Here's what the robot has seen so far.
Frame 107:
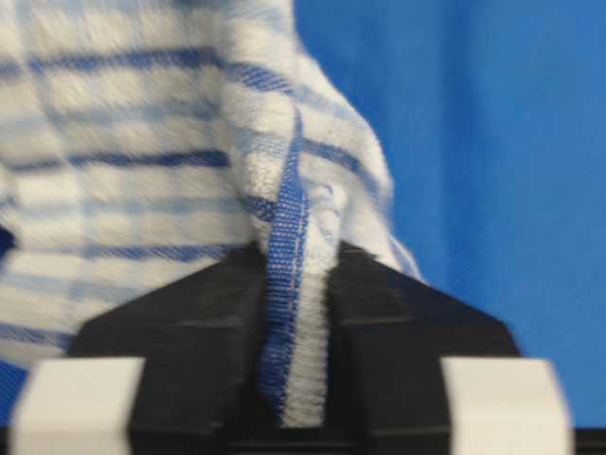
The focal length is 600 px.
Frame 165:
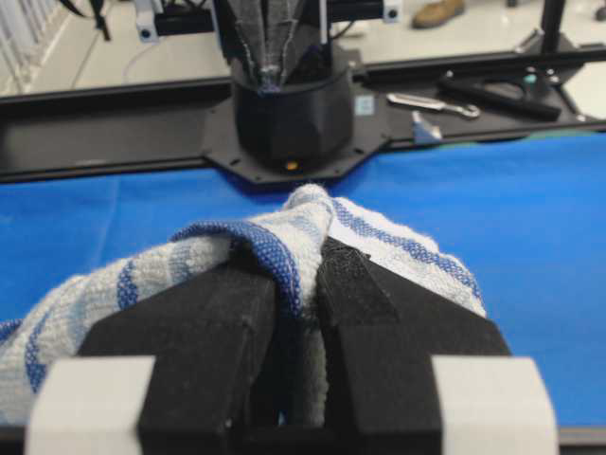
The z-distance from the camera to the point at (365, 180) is 60 centimetres.
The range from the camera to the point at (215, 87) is 77 centimetres.
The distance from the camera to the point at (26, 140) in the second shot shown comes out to 73 centimetres.
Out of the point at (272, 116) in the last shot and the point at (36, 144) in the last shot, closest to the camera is the point at (272, 116) in the last shot.
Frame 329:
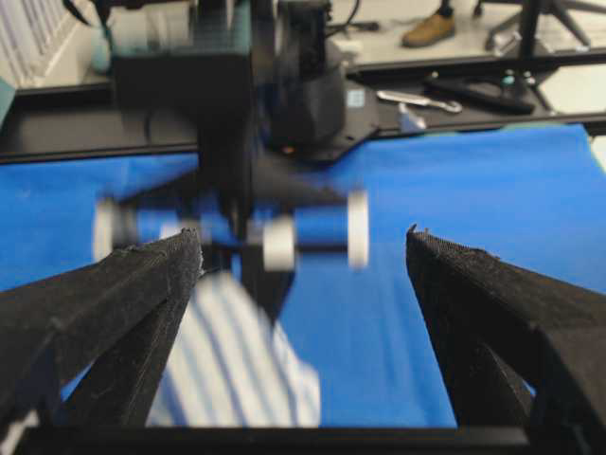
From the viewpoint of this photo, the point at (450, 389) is 13 centimetres away.
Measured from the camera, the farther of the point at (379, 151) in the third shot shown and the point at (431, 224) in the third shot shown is the point at (379, 151) in the third shot shown.
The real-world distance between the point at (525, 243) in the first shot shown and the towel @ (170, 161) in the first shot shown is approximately 11 centimetres.
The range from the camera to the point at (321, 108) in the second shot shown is 58 centimetres.
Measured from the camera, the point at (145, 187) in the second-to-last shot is 63 centimetres away.
